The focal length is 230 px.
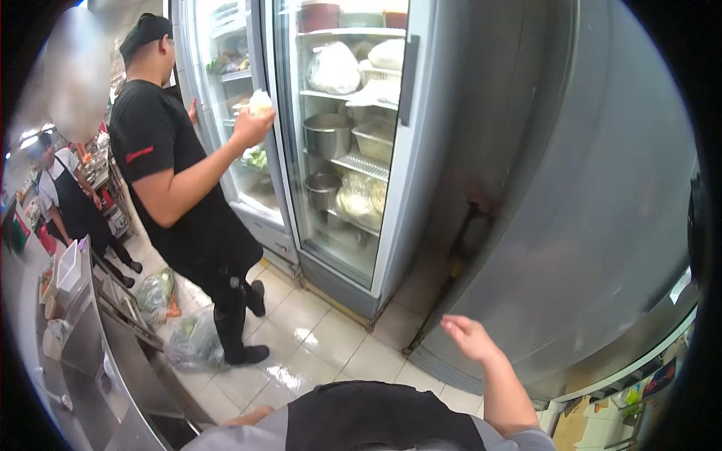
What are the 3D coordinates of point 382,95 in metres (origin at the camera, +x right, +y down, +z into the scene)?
(0.085, -0.403, 0.599)

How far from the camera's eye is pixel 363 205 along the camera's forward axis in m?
0.868

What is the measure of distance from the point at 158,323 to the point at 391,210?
5.705 feet

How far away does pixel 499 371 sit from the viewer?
1.024 feet

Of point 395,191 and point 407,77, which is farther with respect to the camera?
point 395,191

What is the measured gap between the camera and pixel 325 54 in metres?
0.594

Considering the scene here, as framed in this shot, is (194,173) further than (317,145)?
No

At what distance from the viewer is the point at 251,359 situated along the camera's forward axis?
3.868 ft

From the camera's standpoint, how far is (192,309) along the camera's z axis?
1.355 meters

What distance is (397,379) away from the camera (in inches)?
46.27

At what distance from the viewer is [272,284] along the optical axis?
157.4 cm

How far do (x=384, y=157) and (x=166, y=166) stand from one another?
2.327 ft

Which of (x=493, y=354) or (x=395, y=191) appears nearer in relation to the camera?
(x=493, y=354)

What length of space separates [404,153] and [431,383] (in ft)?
4.174

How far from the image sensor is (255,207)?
1.369m

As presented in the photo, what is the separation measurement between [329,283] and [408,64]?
3.879 ft

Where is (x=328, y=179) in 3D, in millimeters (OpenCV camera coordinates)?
(-114, -235, 1038)

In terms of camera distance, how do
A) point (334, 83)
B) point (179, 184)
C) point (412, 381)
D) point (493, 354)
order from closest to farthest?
point (493, 354)
point (179, 184)
point (334, 83)
point (412, 381)

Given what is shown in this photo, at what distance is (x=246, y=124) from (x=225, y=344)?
1.124m

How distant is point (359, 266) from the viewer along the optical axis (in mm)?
1119

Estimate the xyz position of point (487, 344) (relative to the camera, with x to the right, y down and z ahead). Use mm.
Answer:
(262, 223, 357)

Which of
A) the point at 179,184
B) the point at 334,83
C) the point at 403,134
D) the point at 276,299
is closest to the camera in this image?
the point at 179,184

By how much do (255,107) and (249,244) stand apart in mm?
510
